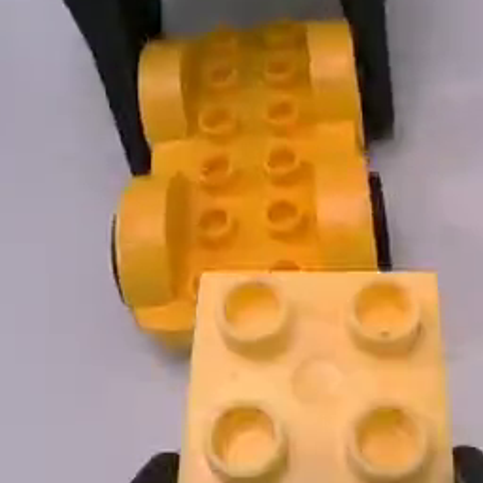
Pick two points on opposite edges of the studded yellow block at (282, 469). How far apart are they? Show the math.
True size ≈ 3.1 cm
Endpoints: (182, 469), (451, 469)
Size in pixels = 451 - 182 = 269 px
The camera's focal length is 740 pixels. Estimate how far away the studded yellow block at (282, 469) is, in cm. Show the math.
Depth = focal length × true size / size in pixels = 740 × 3.1 / 269 = 8.5 cm
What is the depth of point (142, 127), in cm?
18.6
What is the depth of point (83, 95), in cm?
23.5
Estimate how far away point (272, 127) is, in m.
0.17
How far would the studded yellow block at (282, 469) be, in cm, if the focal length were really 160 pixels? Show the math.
Depth = focal length × true size / size in pixels = 160 × 3.1 / 269 = 1.8 cm
